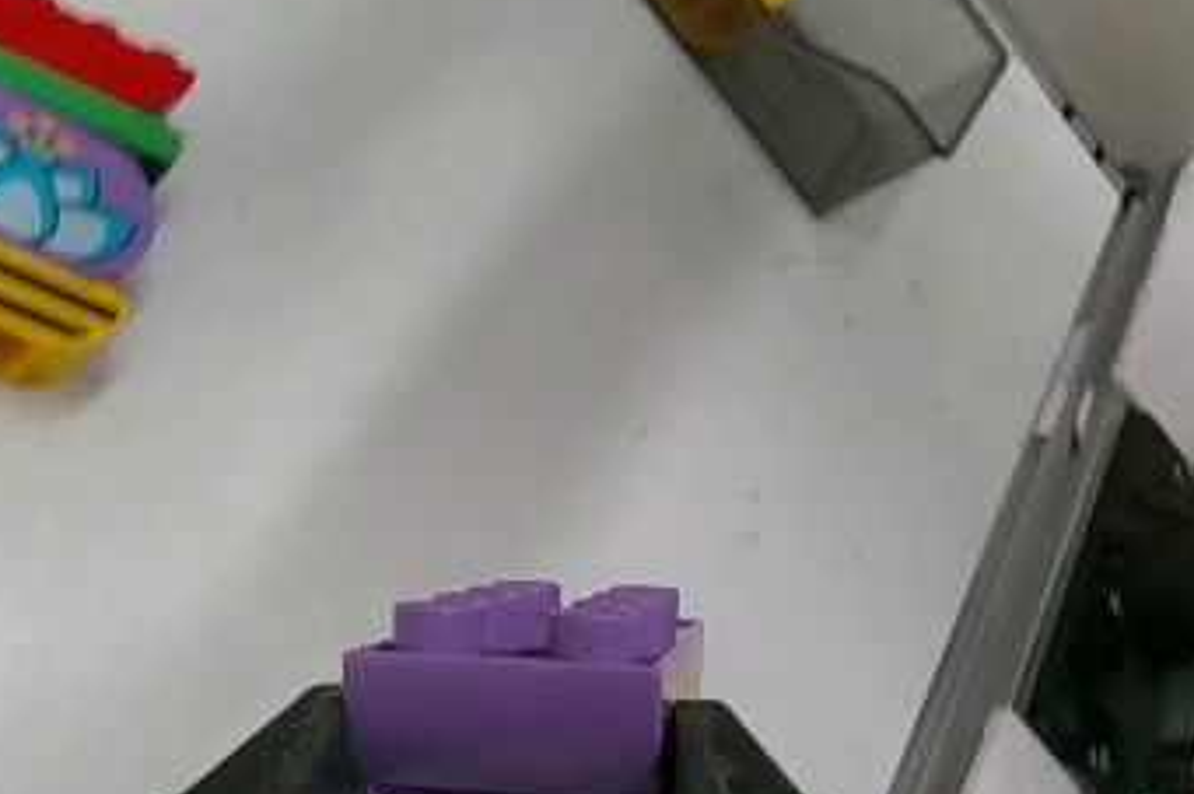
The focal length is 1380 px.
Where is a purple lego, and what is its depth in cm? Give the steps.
Position in the image: (509, 701)
Opposite edges: (343, 695), (665, 705)
Size in the image = √((665 - 343)² + (705 - 695)²) = 322 px
Real size ≈ 3.2 cm
Depth = focal length × real size / size in the image = 1380 × 3.2 / 322 = 13.7 cm
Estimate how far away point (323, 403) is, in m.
0.39
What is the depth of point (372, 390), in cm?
40.5
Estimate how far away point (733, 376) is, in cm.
49.9
